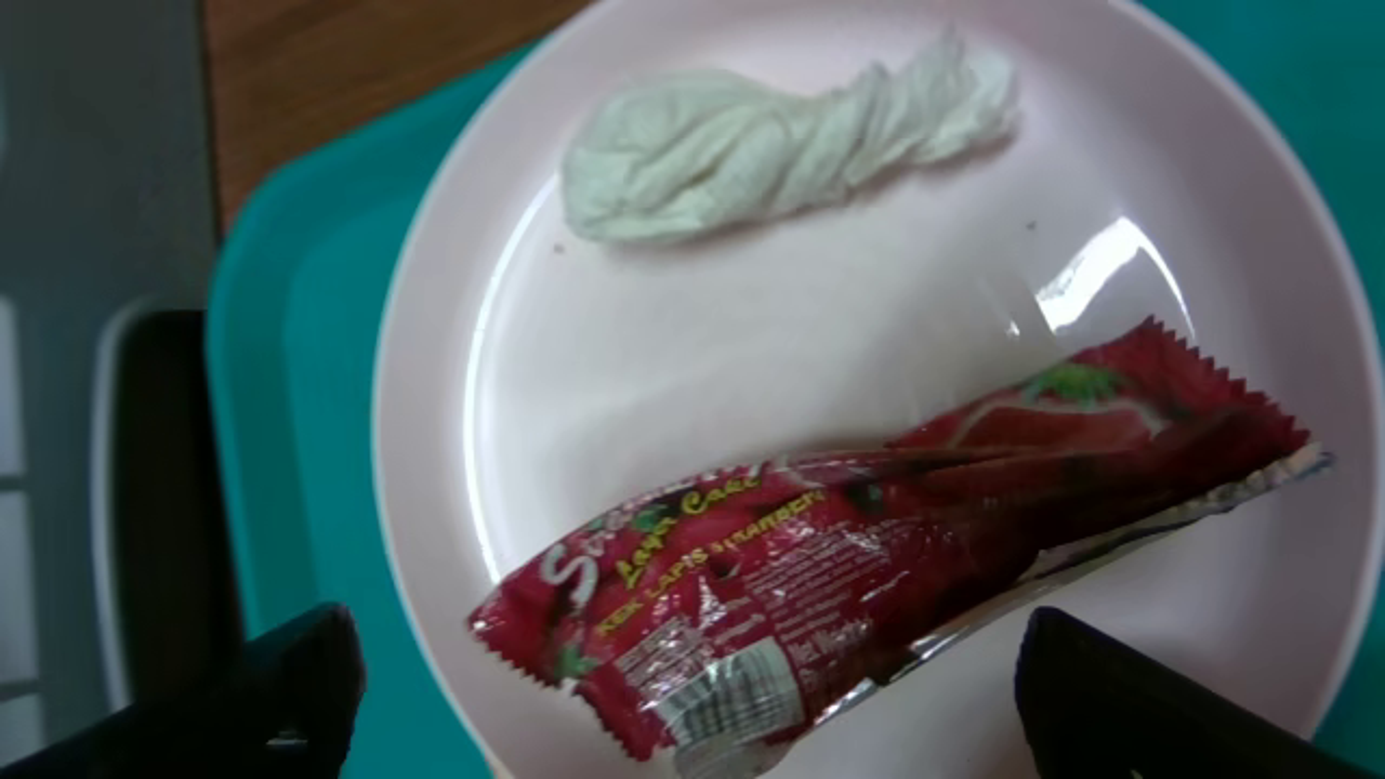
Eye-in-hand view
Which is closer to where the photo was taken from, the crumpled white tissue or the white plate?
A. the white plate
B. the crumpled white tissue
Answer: B
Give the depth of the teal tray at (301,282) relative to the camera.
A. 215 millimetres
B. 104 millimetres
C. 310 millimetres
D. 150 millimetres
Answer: A
